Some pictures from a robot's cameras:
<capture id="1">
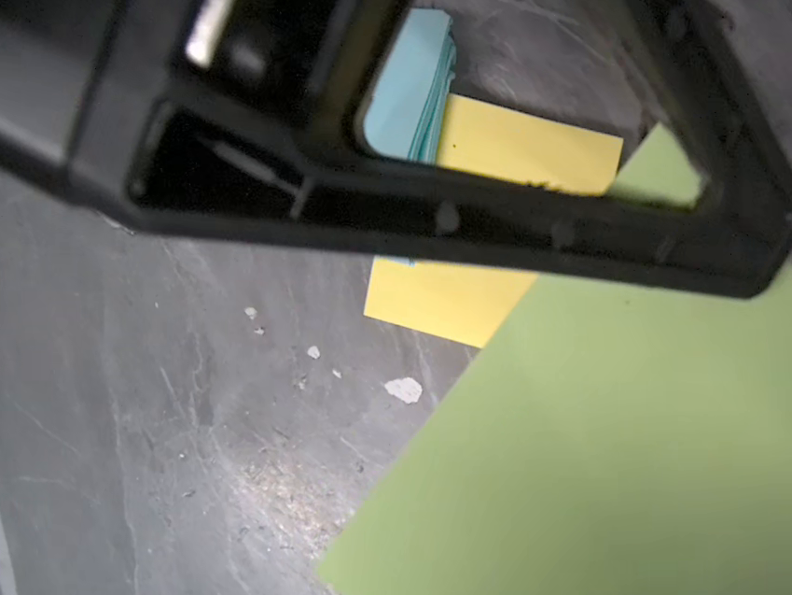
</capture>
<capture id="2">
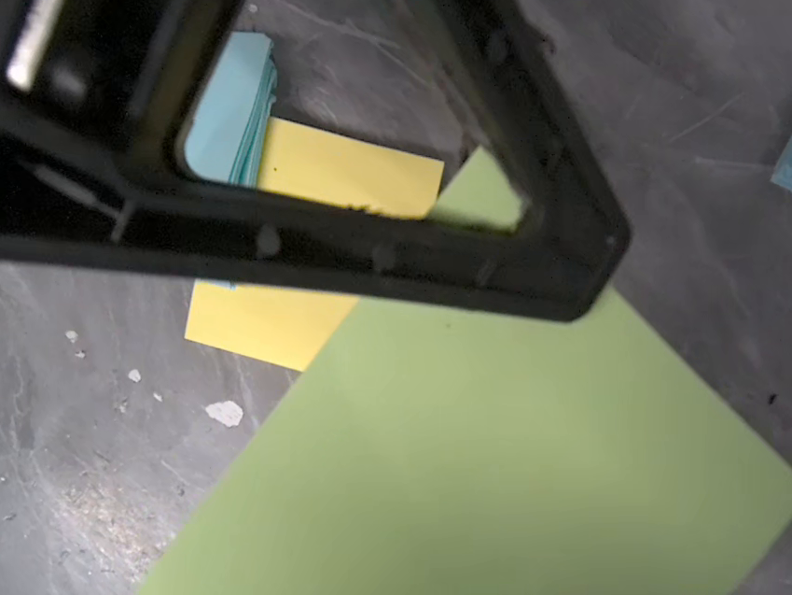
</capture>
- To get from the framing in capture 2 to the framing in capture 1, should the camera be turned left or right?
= left
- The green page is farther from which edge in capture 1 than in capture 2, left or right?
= left
